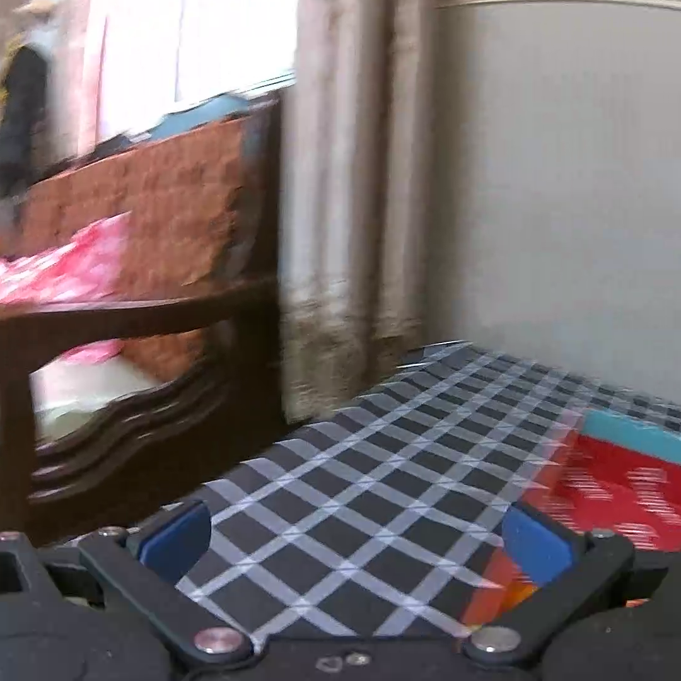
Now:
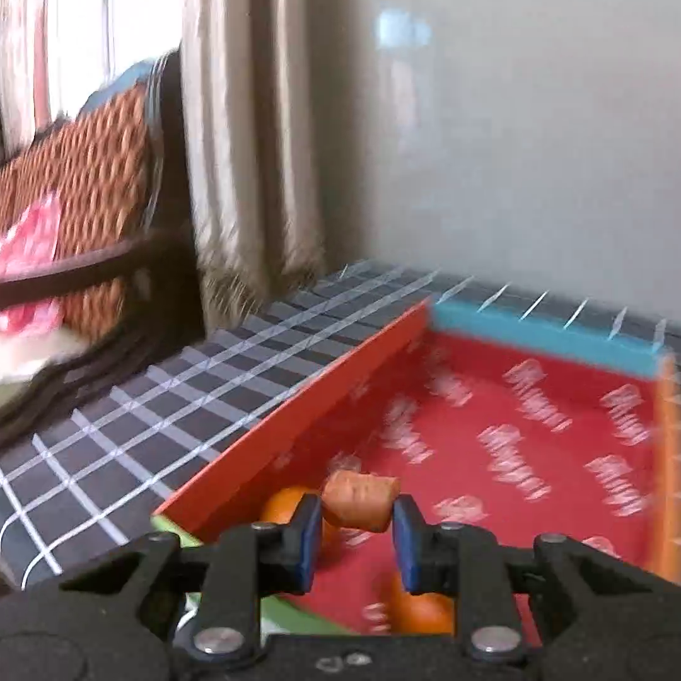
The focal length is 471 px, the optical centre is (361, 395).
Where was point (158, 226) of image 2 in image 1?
[250, 272]
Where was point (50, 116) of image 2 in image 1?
[101, 128]
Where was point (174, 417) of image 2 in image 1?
[343, 498]
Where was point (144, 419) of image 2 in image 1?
[303, 496]
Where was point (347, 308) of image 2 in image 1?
[460, 391]
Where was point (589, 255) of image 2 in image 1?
[667, 359]
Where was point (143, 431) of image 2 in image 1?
[313, 512]
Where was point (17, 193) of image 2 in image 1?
[69, 204]
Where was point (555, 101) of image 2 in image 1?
[656, 215]
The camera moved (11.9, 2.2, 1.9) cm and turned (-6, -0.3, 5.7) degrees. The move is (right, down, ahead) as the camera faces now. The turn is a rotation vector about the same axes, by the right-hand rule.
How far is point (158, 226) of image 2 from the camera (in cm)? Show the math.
In image 1: (250, 272)
Lens distortion: too large to triangulate
Depth by eye ≈ 64.2 cm
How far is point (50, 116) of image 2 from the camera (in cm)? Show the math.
In image 1: (101, 128)
Lens distortion: too large to triangulate
Depth by eye ≈ 118.7 cm
